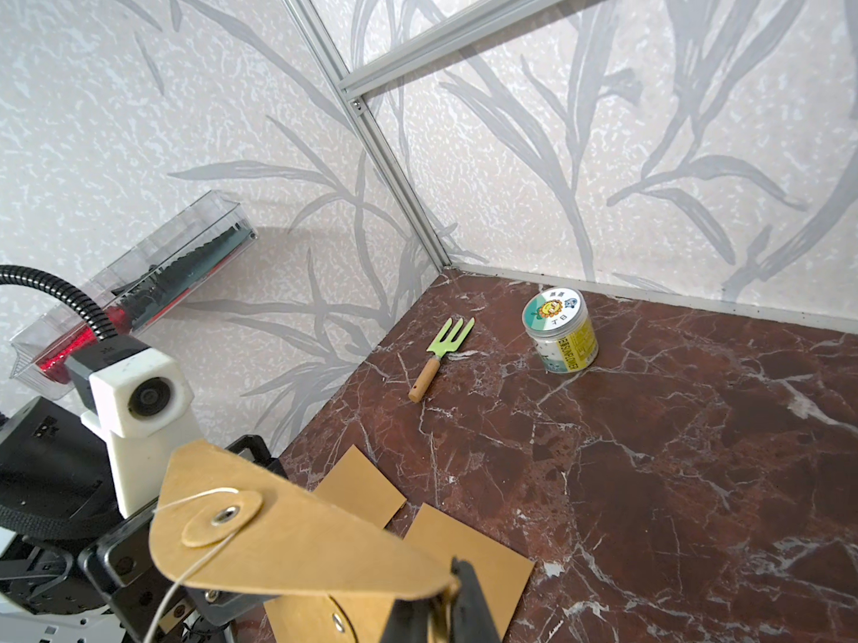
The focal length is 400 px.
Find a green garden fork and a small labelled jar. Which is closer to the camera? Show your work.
Green garden fork: at (446, 342), depth: about 73.5 cm
Small labelled jar: at (556, 315), depth: about 52.7 cm
Comparison: 52.7 < 73.5
Closer to the camera: small labelled jar
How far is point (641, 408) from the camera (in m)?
0.48
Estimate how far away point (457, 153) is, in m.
0.70
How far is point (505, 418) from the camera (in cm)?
57.1
